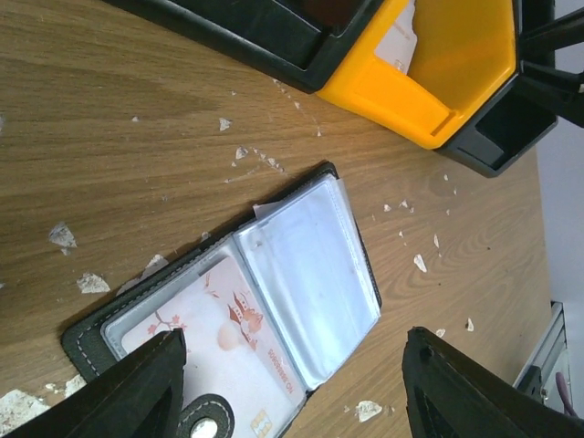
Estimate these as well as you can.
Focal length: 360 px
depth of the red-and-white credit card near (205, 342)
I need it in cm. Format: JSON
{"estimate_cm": 14.4}
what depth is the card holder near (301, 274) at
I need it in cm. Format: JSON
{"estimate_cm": 18.1}
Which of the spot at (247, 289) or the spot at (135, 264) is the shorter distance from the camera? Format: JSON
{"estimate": "spot at (135, 264)"}
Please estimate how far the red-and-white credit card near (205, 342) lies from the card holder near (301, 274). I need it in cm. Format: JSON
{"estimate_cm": 5.8}
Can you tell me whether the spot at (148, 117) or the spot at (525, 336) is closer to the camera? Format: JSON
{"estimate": "spot at (148, 117)"}
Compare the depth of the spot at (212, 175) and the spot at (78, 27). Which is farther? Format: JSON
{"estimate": "spot at (212, 175)"}
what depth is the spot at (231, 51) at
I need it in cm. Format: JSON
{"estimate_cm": 13.8}
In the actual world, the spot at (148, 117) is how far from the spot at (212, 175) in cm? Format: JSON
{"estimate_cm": 3.5}
